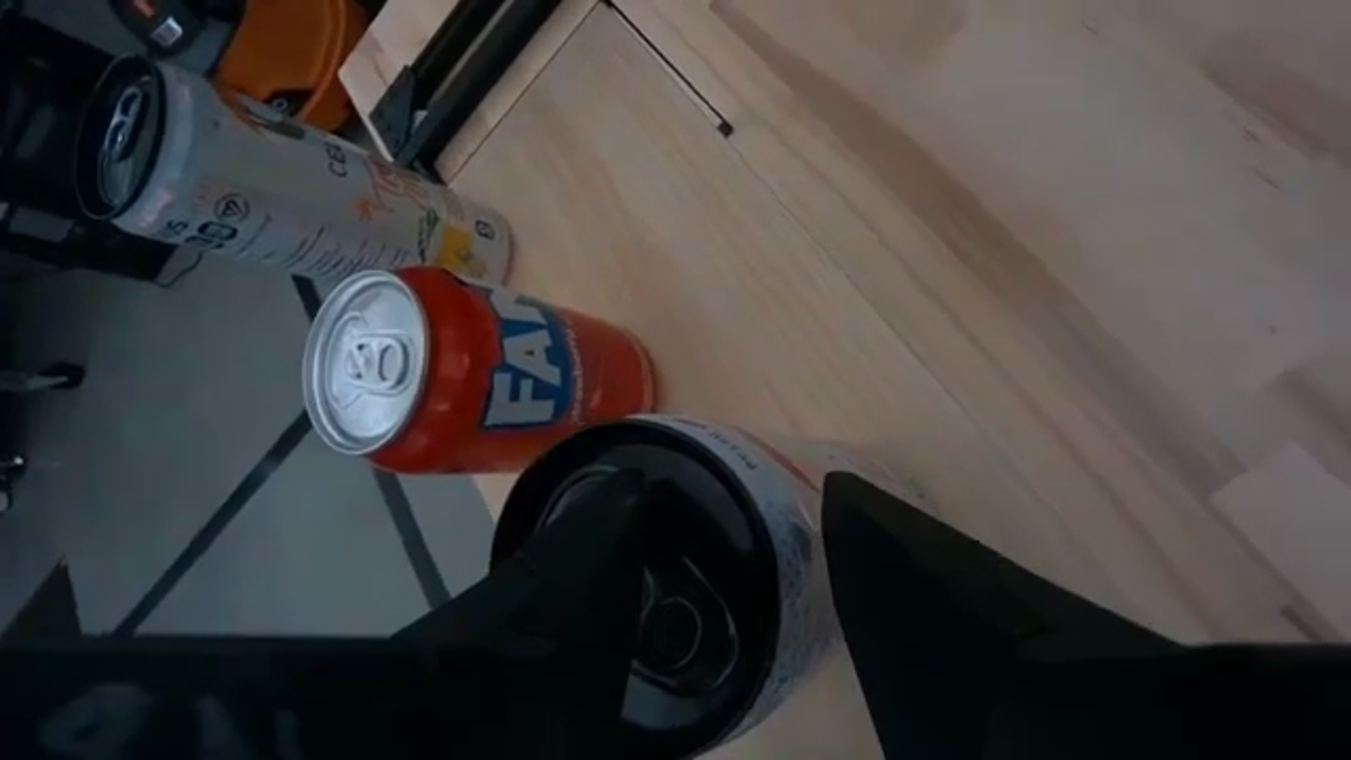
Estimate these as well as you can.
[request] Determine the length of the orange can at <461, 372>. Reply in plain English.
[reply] Somewhere around 12.4 cm.
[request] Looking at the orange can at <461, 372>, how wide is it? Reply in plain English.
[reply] Around 5.8 cm, I'd say.
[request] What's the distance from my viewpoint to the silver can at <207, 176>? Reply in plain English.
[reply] It's 21.4 cm away.
